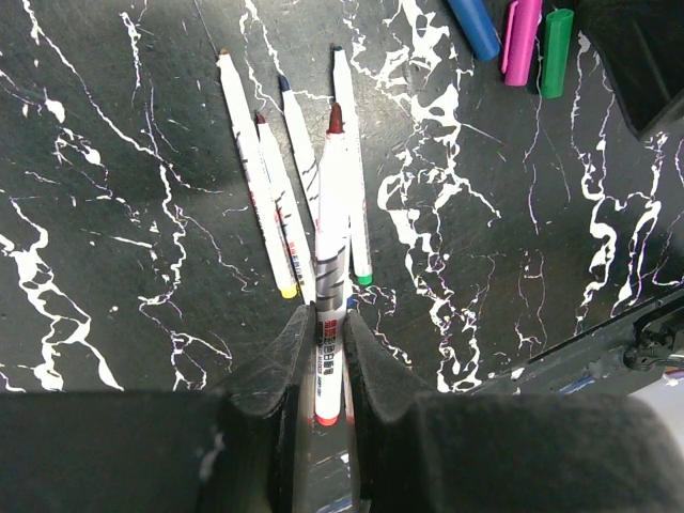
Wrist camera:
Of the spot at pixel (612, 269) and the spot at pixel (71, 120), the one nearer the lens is the spot at pixel (71, 120).
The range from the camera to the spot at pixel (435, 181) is twenty-four centimetres.
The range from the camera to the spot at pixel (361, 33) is nineteen centimetres.
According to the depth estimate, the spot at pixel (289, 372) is nine centimetres from the camera.
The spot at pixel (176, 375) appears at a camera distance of twenty-six centimetres.
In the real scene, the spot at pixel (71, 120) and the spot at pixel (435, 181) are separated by eighteen centimetres, point to point.
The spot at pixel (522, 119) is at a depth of twenty-four centimetres.
